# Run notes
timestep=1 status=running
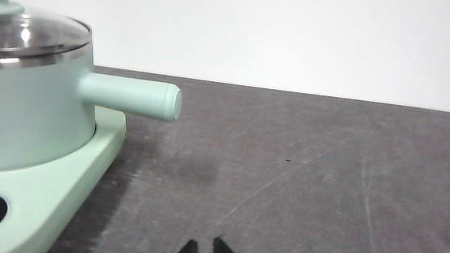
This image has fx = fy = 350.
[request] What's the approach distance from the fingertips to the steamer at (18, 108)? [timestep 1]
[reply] Approx. 159 mm
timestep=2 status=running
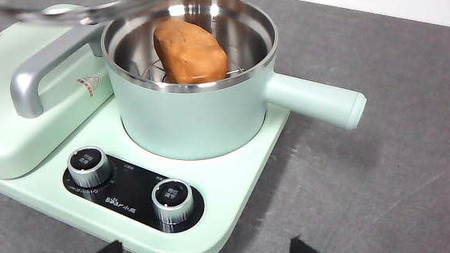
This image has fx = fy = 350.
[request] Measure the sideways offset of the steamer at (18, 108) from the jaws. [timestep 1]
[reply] Left: 138 mm
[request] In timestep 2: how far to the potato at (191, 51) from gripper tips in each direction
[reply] Left: 12 mm, then up: 53 mm, then forward: 224 mm
